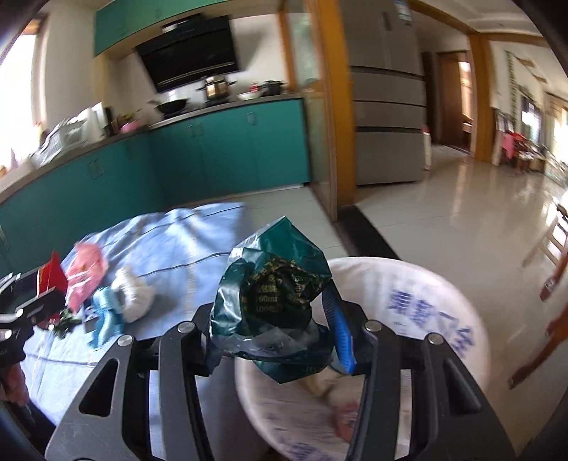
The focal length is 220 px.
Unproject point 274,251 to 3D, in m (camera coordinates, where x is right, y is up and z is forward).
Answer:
(-0.003, -0.010, 0.097)

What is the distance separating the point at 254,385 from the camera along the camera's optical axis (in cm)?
16.8

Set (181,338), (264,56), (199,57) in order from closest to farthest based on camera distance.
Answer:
(181,338) → (199,57) → (264,56)

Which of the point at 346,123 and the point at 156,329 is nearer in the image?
the point at 156,329

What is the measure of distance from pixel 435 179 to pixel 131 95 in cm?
332.9

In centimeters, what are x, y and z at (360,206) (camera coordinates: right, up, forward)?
(54.7, 16.5, 145.7)

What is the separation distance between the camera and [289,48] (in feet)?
4.96

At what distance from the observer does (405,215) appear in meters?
1.30

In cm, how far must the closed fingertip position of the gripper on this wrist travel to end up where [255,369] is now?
12.1

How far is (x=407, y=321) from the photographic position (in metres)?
0.27

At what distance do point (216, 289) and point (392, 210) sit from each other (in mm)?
1419

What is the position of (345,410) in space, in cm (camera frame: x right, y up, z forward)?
(10.0, -28.2, 24.4)

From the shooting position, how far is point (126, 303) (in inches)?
8.42

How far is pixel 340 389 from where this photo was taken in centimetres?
28.3

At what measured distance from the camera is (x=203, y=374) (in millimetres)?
63

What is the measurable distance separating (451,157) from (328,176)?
9.320ft

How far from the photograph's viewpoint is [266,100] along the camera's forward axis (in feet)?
4.75

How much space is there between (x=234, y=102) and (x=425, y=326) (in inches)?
67.66

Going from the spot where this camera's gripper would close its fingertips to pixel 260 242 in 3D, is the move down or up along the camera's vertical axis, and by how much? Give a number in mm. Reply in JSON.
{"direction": "up", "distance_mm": 31}

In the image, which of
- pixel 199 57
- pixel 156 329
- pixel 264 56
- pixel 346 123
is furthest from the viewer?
pixel 264 56

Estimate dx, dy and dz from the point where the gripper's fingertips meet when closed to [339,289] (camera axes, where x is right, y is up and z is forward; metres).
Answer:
(0.084, -0.051, 0.181)

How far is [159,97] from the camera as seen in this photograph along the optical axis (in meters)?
1.68

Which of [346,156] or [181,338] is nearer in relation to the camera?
[181,338]

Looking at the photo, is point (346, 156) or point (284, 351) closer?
point (284, 351)

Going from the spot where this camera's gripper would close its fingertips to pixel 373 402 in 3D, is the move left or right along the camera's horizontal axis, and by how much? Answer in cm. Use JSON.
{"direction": "right", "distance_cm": 2.3}

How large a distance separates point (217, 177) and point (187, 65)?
3.880 feet

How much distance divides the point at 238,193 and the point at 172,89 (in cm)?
134.4
